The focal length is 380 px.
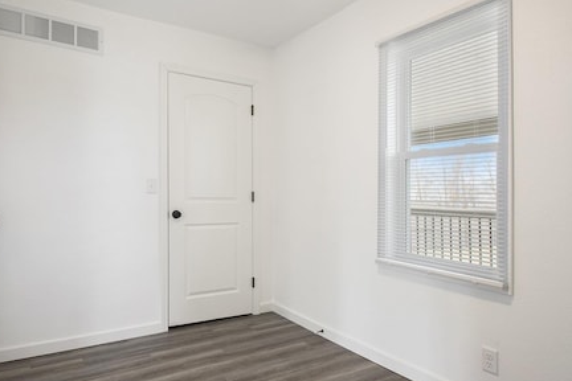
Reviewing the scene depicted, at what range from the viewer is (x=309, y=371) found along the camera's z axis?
2.51m

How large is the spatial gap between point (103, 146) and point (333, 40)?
6.54 feet

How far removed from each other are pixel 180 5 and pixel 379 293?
8.37 ft

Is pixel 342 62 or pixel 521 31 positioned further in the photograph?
pixel 342 62

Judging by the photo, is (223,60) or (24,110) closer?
(24,110)

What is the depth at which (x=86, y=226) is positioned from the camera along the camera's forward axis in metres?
2.74

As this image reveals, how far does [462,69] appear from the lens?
215 centimetres

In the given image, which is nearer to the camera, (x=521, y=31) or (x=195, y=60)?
(x=521, y=31)

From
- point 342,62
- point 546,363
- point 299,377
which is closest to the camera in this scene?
point 546,363

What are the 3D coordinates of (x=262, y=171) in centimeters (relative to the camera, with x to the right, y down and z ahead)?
(-24, -20, 369)

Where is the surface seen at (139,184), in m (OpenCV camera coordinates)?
(-1.19, -0.05, 2.97)

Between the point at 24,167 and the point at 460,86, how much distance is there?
286cm

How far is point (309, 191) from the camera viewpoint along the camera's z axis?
10.8 feet

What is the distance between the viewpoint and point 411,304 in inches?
96.1

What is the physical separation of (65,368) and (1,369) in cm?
40

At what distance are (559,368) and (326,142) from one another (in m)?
1.96

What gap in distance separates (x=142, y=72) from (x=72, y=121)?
0.69m

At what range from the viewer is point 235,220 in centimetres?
352

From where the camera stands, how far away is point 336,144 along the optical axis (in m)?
2.97

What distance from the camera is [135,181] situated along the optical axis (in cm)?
295

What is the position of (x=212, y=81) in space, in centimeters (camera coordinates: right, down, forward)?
(-68, -100, 334)

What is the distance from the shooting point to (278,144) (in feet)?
12.0

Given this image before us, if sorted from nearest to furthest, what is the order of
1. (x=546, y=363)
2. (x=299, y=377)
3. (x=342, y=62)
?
(x=546, y=363) < (x=299, y=377) < (x=342, y=62)
